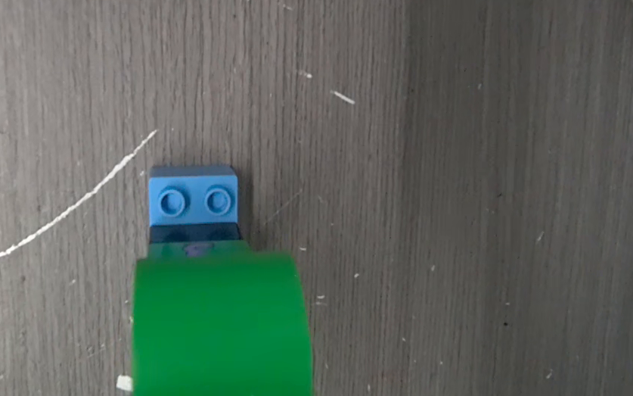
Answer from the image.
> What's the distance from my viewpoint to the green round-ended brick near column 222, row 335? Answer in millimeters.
91
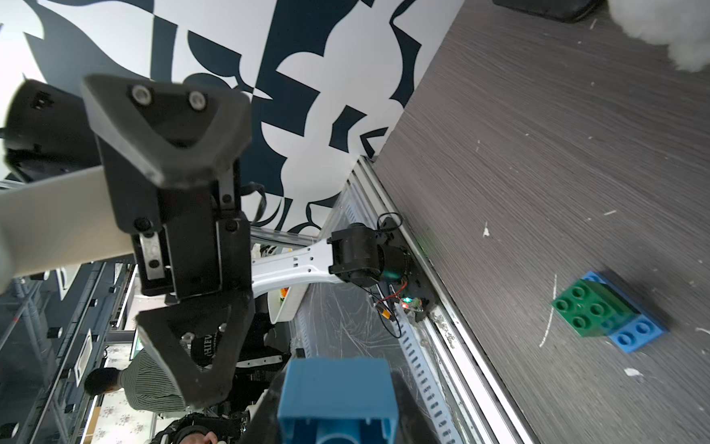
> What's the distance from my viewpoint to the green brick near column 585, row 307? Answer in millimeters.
225
